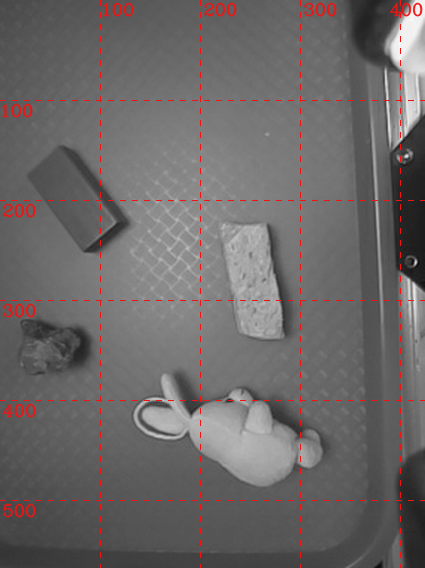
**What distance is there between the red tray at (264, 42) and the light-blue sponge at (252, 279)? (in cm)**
14.3 centimeters

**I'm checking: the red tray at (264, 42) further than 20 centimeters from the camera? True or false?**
true

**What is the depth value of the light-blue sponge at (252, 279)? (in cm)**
27.0 centimeters

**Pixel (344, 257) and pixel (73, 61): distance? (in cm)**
20.8 centimeters

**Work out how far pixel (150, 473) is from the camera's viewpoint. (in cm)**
31.0 centimeters

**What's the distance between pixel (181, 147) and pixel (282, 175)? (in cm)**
6.3 centimeters

